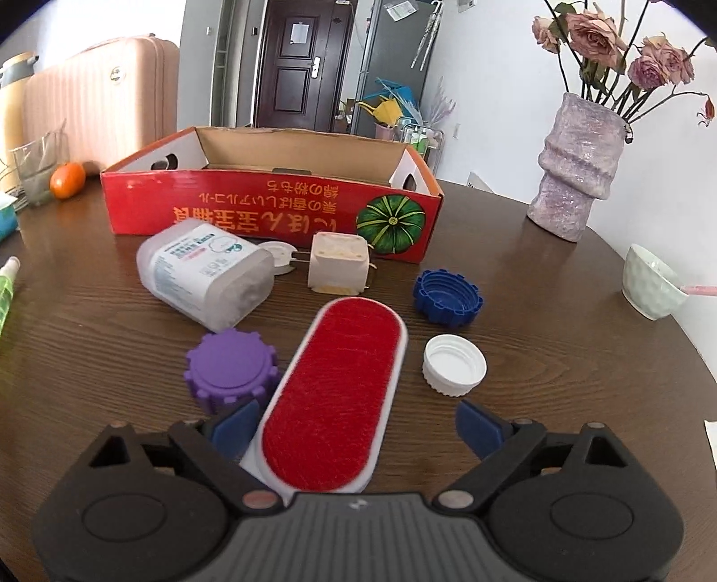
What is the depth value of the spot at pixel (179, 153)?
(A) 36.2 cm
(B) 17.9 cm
(A)
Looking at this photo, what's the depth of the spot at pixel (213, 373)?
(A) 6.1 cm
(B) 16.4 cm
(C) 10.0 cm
(B)
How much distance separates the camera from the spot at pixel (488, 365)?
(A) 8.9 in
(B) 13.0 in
(A)
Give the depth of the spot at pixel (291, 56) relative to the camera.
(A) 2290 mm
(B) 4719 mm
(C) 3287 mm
(C)
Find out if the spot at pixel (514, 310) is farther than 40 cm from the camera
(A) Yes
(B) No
(B)
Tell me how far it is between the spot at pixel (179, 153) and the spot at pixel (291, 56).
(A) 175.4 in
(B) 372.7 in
(A)
